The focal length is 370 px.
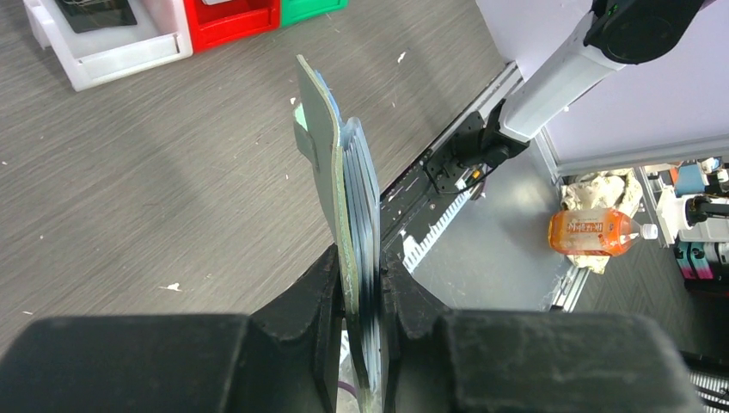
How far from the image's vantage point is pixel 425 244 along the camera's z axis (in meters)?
0.639

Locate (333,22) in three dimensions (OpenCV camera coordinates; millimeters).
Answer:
(-47, -280, 558)

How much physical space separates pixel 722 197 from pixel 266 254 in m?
1.463

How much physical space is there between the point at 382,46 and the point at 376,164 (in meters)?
0.201

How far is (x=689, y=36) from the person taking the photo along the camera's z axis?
2.045ft

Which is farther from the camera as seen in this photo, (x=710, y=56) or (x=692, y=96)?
(x=692, y=96)

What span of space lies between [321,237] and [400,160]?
0.196 meters

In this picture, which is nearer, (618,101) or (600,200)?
(618,101)

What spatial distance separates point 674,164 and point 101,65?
159.9 centimetres

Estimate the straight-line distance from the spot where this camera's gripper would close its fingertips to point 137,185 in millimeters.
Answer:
346

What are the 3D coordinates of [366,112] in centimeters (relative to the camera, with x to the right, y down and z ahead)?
(0.4, -15.2, 58.4)

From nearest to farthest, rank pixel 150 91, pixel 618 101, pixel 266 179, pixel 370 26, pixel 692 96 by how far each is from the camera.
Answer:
pixel 150 91 → pixel 266 179 → pixel 370 26 → pixel 692 96 → pixel 618 101

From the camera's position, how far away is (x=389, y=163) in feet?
1.990

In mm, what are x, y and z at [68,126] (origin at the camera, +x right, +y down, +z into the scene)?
(-292, -82, 363)

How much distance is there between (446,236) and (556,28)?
485 millimetres

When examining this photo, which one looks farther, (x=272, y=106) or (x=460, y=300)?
(x=460, y=300)

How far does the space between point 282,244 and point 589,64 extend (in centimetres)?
41.9

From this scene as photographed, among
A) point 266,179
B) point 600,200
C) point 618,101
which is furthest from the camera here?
point 600,200

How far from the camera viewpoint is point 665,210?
1.295 meters

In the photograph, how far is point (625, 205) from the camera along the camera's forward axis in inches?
36.27

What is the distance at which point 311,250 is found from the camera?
0.513 meters

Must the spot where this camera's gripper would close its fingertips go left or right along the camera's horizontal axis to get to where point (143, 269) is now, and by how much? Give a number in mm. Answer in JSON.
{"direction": "left", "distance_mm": 233}

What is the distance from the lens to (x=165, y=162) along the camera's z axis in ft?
1.353

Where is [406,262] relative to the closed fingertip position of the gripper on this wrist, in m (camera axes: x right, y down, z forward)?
(0.071, 0.071, 0.460)

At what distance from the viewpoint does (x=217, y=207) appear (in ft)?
1.449

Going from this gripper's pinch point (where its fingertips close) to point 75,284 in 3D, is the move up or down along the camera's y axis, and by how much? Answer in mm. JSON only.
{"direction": "down", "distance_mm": 56}

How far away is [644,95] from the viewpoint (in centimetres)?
72.2
